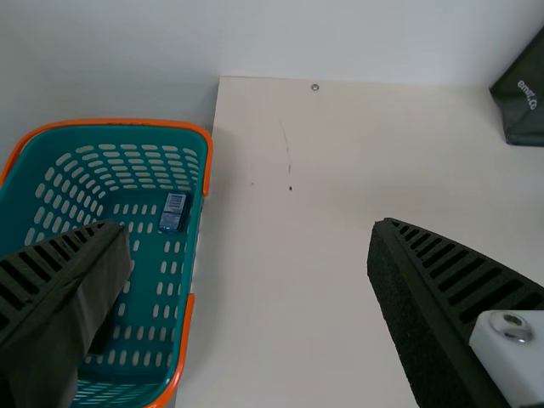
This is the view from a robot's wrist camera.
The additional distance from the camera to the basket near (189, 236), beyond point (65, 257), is 300 millimeters.
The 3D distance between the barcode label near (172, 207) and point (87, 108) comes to 287 millimeters.
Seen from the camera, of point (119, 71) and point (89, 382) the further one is point (119, 71).
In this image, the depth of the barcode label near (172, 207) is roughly 605 millimeters.
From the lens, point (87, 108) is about 670 millimeters away.
